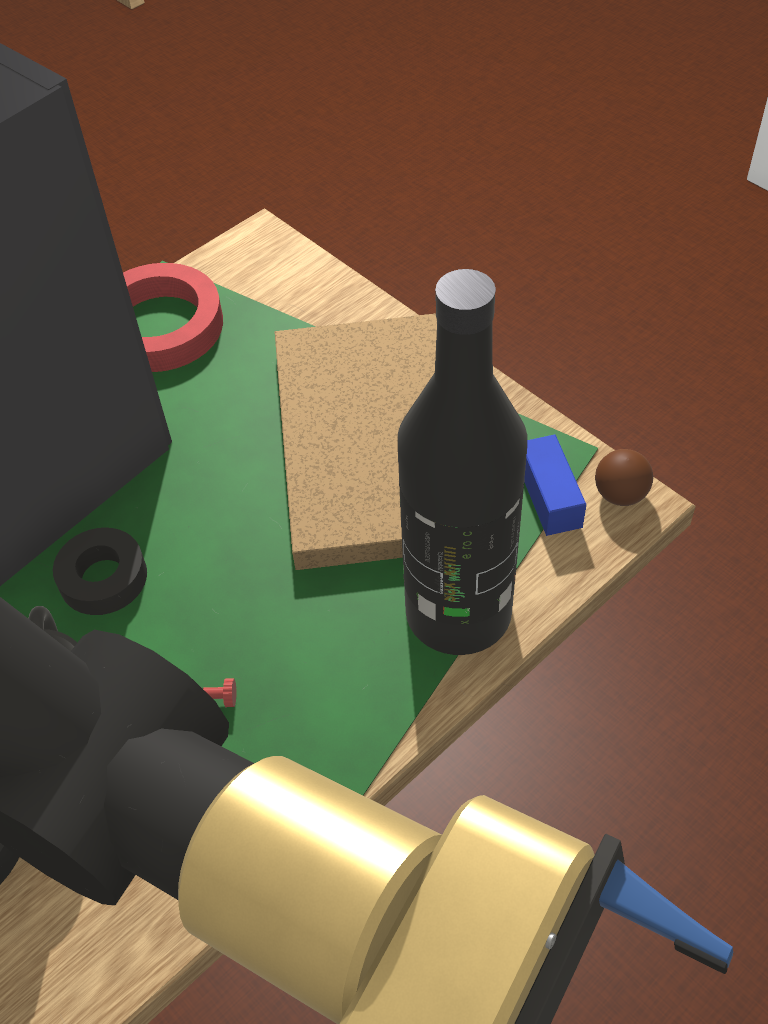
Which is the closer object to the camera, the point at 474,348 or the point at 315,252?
the point at 474,348

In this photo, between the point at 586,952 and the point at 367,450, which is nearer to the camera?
the point at 367,450

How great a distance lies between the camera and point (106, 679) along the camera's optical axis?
429 mm

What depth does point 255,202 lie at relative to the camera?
97.92 inches

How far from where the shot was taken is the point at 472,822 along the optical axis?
14.77 inches

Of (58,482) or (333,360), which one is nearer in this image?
(58,482)

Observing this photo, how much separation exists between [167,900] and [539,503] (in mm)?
379

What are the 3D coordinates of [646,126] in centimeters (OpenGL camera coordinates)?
(59.8, 87.9, -259.5)

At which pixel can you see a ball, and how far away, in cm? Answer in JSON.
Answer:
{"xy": [624, 477], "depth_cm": 83.2}

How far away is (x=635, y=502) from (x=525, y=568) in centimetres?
9.7

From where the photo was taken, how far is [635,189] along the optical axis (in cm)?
246.1

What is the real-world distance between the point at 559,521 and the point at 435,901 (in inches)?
19.70

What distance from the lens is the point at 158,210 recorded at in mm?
2484

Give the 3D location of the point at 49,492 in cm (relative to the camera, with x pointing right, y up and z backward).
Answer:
(-24.4, 1.4, -82.9)

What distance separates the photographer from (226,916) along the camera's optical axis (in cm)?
37.4

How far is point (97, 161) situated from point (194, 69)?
1.330 ft

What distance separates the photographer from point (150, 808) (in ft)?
1.314

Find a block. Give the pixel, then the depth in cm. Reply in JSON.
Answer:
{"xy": [553, 486], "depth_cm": 83.7}

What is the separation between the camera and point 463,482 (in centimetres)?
63.9
